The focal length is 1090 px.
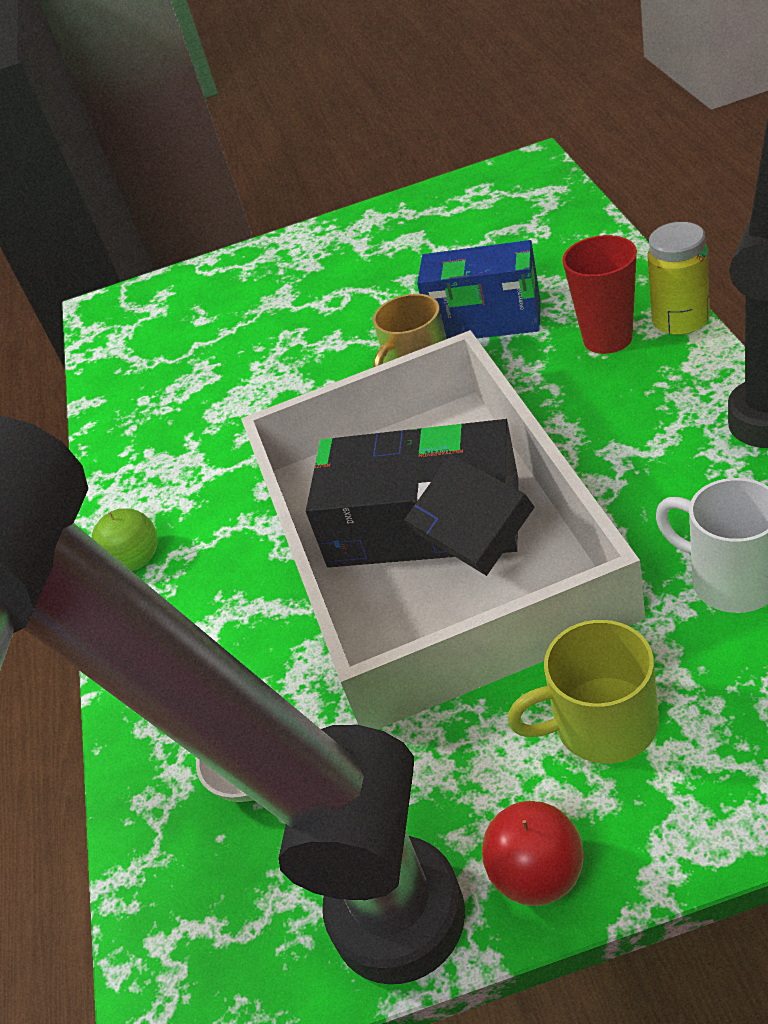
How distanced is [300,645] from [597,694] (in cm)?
27.6

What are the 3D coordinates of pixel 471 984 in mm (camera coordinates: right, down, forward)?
(60, 323, 748)

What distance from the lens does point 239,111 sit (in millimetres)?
3447

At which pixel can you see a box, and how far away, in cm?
(390, 485), 100.4 cm

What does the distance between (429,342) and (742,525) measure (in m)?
0.404

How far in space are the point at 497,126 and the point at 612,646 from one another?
2.410 meters

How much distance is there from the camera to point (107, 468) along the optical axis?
1.258 metres

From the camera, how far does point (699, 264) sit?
1134 mm

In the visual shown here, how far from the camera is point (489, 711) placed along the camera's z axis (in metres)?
0.903

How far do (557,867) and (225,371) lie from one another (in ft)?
2.617

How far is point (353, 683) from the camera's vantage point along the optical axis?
86.9 centimetres

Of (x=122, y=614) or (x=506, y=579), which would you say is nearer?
(x=122, y=614)

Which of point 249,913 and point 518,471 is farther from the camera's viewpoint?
point 518,471

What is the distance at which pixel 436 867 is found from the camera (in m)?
0.777

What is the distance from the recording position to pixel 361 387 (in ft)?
3.775

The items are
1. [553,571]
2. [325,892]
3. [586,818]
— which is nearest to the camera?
[325,892]

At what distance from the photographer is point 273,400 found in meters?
1.280

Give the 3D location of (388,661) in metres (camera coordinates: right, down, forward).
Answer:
(0.004, 0.119, 0.867)

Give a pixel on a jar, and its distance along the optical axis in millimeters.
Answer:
(678, 278), 1140 millimeters
